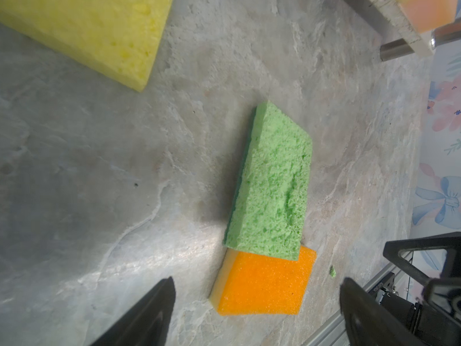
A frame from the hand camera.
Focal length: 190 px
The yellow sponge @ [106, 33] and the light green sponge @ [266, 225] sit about 14.2 centimetres from each other.
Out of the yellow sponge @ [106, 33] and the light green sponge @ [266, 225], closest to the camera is the yellow sponge.
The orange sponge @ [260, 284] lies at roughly 18.2 centimetres from the camera.
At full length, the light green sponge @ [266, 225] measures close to 11.3 centimetres.
